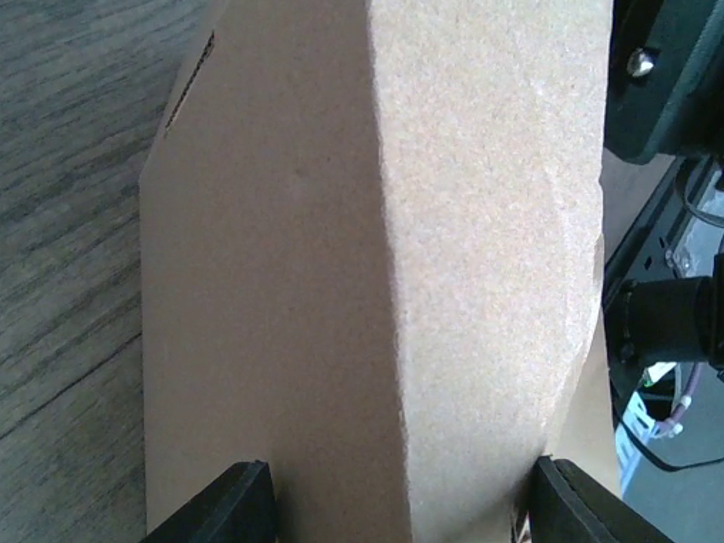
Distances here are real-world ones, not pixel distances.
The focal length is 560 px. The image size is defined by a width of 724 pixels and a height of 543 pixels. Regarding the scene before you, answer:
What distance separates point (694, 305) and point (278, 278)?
36.5 centimetres

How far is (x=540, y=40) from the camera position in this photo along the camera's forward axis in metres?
0.087

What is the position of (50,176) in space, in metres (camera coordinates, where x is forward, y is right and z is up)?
(0.209, -0.112, 0.034)

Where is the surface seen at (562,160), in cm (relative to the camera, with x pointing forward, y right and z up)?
(9.0, 3.3, 1.8)

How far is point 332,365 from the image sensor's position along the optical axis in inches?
3.23

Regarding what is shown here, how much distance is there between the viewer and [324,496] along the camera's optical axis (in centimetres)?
8.5

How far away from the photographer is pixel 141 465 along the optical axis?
0.213m

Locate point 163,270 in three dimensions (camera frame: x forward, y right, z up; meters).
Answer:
(0.173, -0.060, 0.000)

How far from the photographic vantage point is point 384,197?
0.072 meters

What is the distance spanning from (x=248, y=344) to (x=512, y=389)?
0.052 m

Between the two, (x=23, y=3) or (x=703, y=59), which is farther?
(x=23, y=3)

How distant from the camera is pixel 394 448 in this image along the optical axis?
72mm

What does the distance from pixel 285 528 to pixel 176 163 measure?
9.8 cm

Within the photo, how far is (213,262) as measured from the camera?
0.127m

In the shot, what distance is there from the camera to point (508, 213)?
0.274ft

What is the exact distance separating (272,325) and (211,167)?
0.045 metres

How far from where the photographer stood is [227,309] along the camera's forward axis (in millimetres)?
120

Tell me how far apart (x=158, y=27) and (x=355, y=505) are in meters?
0.227

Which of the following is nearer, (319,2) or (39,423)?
(319,2)

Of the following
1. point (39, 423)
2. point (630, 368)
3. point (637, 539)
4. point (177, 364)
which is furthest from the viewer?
point (630, 368)

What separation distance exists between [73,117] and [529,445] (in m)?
0.206

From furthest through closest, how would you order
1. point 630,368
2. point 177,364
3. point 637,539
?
point 630,368 → point 177,364 → point 637,539

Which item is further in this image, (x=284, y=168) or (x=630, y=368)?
(x=630, y=368)
